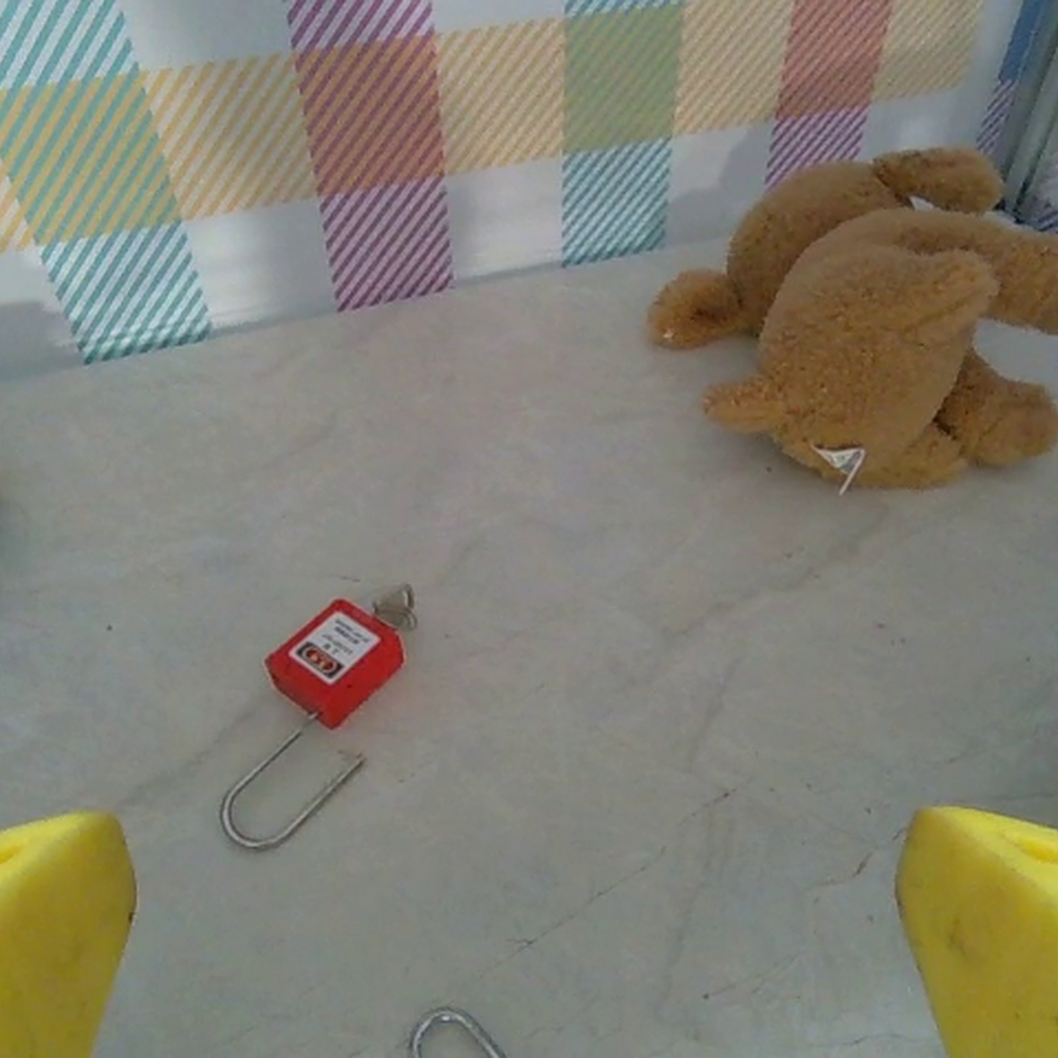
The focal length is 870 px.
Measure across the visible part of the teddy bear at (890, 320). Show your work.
Physical size ≈ 22.7 cm
Endpoints: (750, 209), (1052, 448)
Apparent size = √((1052 − 750)² + (448 − 209)²) = 385 px
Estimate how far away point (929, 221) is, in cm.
44.1
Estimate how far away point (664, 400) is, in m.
0.528
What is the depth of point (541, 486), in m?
0.474
